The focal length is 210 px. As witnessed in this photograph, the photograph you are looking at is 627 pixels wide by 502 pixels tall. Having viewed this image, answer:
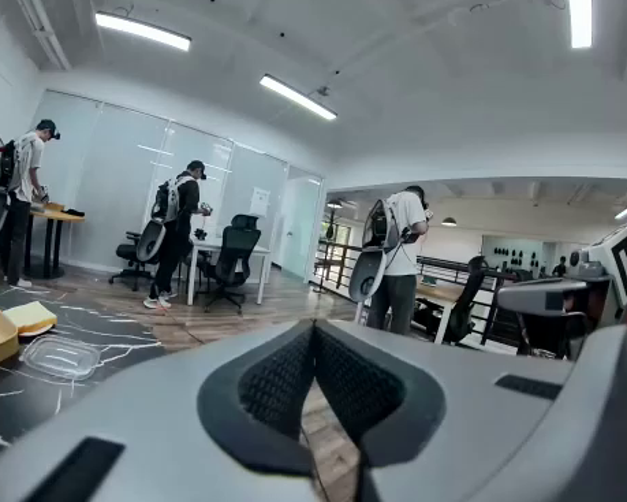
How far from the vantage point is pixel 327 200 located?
14.755ft

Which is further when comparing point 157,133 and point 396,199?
point 157,133

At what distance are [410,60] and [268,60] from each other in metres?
2.052

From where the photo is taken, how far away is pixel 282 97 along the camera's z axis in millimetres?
2950

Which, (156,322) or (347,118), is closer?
(156,322)

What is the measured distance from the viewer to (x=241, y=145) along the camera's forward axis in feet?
10.024

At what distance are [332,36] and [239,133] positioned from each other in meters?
2.057

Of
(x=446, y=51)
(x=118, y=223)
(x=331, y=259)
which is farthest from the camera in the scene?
(x=331, y=259)

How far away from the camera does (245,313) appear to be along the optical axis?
235.0 cm

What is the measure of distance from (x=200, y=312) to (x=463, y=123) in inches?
163.66

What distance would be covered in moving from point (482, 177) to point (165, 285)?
13.202ft

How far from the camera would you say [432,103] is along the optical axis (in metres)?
2.425

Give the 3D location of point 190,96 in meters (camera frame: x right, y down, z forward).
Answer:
(-1.921, -2.339, 2.345)

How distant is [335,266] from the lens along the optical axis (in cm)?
448.1

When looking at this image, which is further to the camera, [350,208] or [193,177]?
[350,208]

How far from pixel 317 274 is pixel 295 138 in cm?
291.0

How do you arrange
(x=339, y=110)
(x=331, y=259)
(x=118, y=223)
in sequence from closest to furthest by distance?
1. (x=118, y=223)
2. (x=339, y=110)
3. (x=331, y=259)

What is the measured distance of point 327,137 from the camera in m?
3.973

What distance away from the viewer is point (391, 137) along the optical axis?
3100 mm

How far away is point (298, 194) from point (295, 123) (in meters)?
1.581

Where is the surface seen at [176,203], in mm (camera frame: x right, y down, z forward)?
(-1376, -450, 1798)

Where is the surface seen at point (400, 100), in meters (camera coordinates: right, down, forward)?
(1.477, -2.437, 2.711)

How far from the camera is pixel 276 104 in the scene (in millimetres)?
3130
